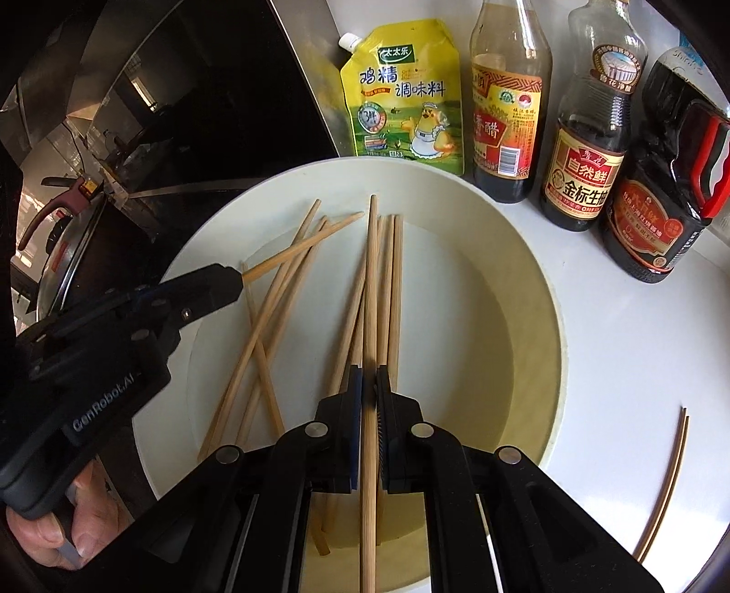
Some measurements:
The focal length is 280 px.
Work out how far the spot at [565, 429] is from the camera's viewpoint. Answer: 14.9 cm.
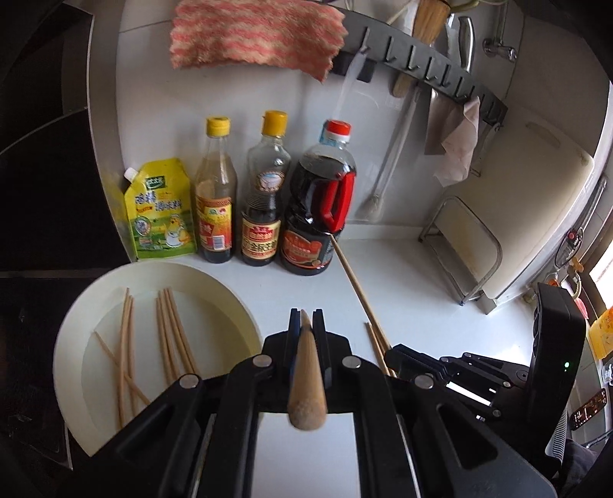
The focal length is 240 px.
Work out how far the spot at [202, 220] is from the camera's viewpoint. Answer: 33.3 cm.
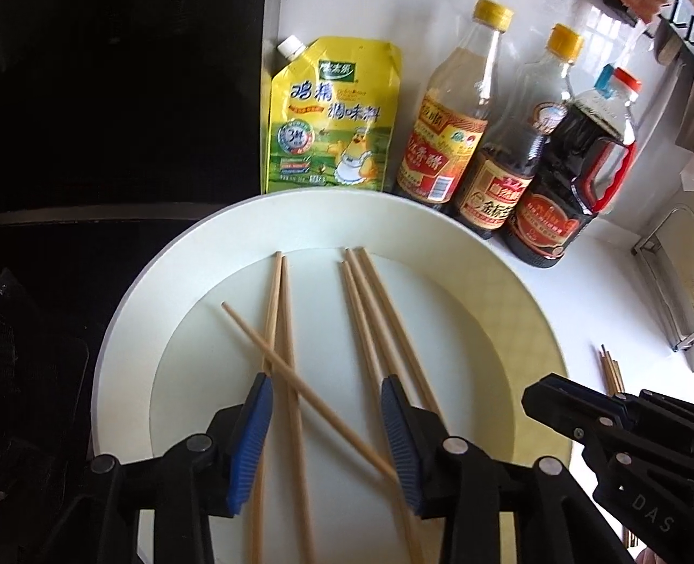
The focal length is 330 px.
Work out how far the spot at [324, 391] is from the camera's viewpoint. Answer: 20.8 cm.
